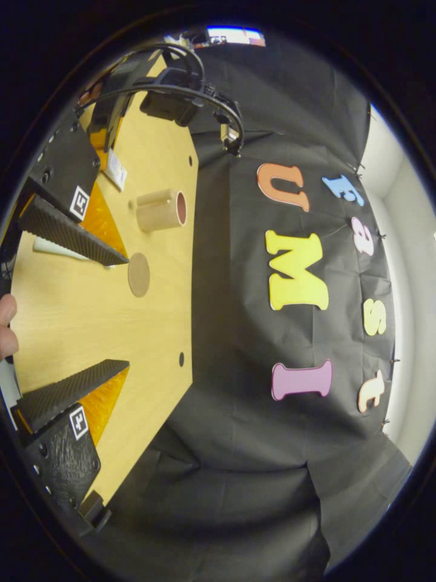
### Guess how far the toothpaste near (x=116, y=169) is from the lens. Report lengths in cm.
That's 23.7cm.

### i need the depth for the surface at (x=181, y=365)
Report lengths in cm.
Maybe 61.9cm.

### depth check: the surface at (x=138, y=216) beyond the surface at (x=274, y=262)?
nope

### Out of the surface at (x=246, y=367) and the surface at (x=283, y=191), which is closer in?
Looks like the surface at (x=246, y=367).

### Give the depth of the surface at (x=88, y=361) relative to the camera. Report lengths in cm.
19.1cm.

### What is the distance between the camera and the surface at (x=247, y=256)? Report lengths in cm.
It's about 80.1cm away.

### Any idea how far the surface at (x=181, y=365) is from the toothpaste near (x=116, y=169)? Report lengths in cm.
Around 60.6cm, point to point.

